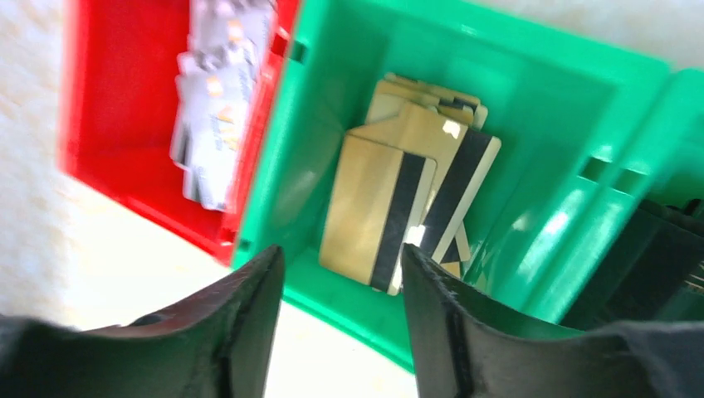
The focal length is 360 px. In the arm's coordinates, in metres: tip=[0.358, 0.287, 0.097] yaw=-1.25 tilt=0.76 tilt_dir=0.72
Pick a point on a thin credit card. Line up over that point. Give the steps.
Thin credit card: pixel (384, 174)
Where the gripper would land: (381, 219)
Gap right in the picture: about 0.002 m
Gap up in the picture: about 0.026 m
Picture right, in the arm's axes = (cos(yaw), sin(yaw)) = (cos(-1.25), sin(-1.25)) = (0.315, -0.949)
Picture up, in the arm's axes = (-sin(yaw), cos(yaw)) = (0.949, 0.315)
Move = gap right * picture right + gap up * picture up = 0.002 * (0.315, -0.949) + 0.026 * (0.949, 0.315) = (0.025, 0.006) m
Target = tip + move = (0.358, 0.287) + (0.025, 0.006) = (0.383, 0.293) m
Distance to move = sqrt(0.025^2 + 0.006^2) = 0.026 m
Lined up already (within 0.02 m)? 0.026 >= 0.02, so no
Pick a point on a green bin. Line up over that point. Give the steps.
Green bin: pixel (578, 97)
Where the gripper would land: (381, 219)
Gap right in the picture: about 0.082 m
Gap up in the picture: about 0.061 m
Picture right, in the arm's axes = (cos(yaw), sin(yaw)) = (cos(-1.25), sin(-1.25)) = (0.315, -0.949)
Picture up, in the arm's axes = (-sin(yaw), cos(yaw)) = (0.949, 0.315)
Move = gap right * picture right + gap up * picture up = 0.082 * (0.315, -0.949) + 0.061 * (0.949, 0.315) = (0.084, -0.059) m
Target = tip + move = (0.358, 0.287) + (0.084, -0.059) = (0.442, 0.228) m
Distance to move = sqrt(0.084^2 + (-0.059)^2) = 0.103 m
Lined up already (within 0.02 m)? 0.103 >= 0.02, so no
